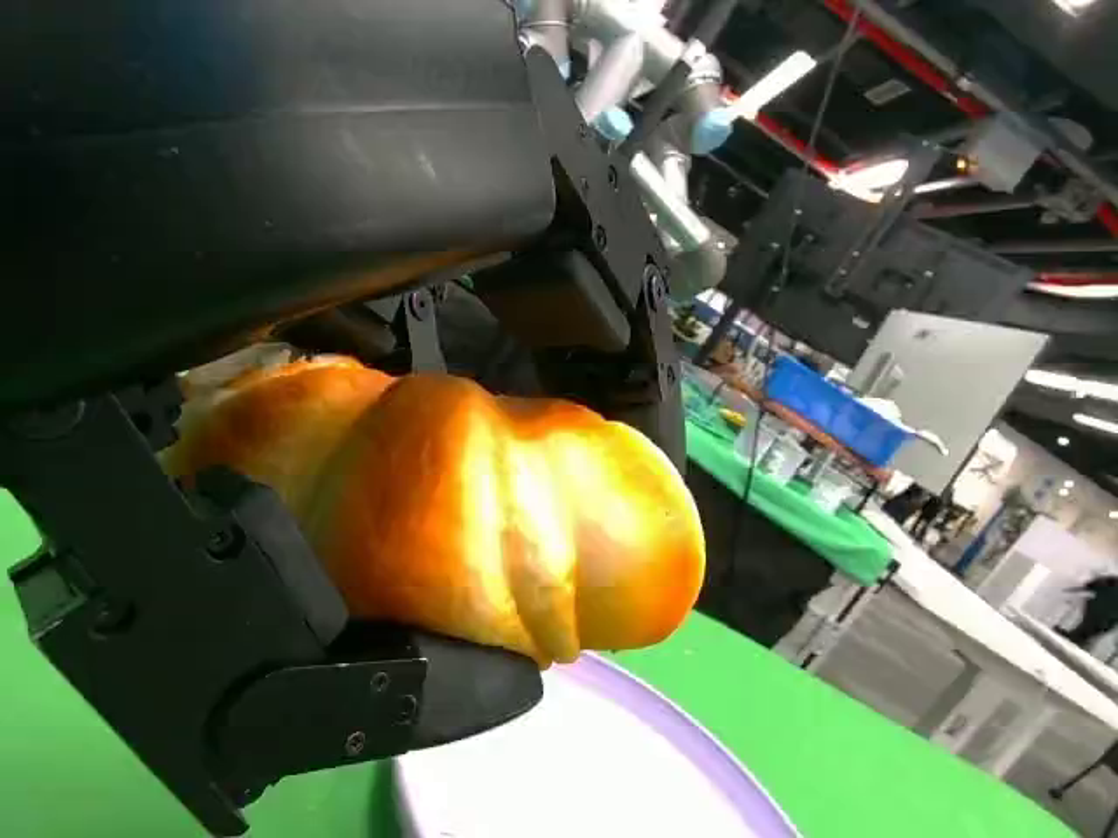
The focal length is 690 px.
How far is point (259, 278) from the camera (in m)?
0.062
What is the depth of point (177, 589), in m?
0.072
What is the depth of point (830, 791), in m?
0.411
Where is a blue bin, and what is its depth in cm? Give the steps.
Pixel: (797, 388)
Edge pixels: (772, 372), (895, 451)
Span in pixels = √((895 − 772)² + (451 − 372)²) = 146 px
True span ≈ 23.0 cm
Distance from the camera = focal length × true span / span in pixels = 690 × 23.0 / 146 = 108.7 cm
